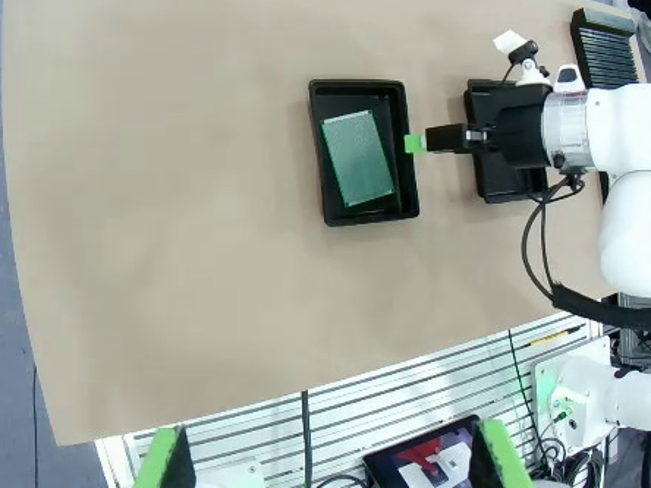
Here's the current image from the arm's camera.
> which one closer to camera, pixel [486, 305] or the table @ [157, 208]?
That would be the table @ [157, 208].
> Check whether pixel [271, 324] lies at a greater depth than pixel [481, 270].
nope
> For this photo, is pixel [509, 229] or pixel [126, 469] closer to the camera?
Pixel [126, 469] is closer.
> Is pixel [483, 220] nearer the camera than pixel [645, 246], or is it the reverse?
The nearer one is pixel [645, 246].
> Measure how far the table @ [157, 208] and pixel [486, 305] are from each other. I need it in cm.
Just about 50 cm.
